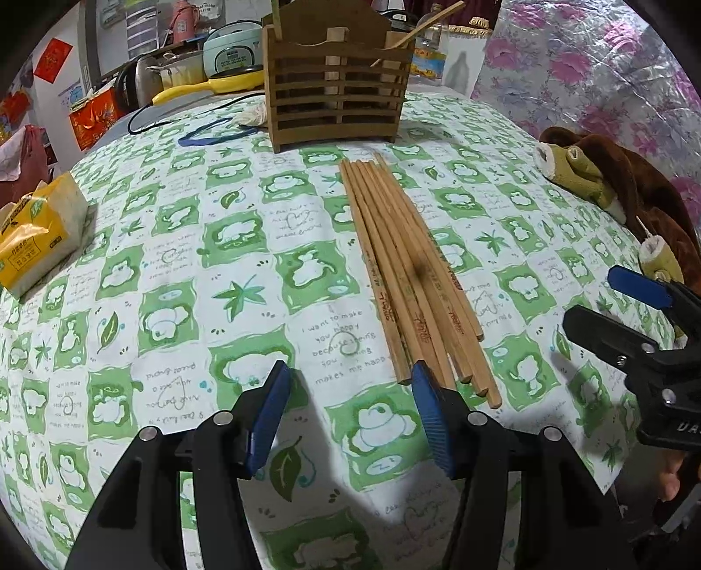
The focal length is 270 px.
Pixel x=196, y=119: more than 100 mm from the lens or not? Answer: Yes.
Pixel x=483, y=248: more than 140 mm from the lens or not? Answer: Yes.
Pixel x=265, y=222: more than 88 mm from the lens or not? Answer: Yes.
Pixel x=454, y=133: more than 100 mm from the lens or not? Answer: Yes.
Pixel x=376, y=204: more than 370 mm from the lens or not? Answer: No.
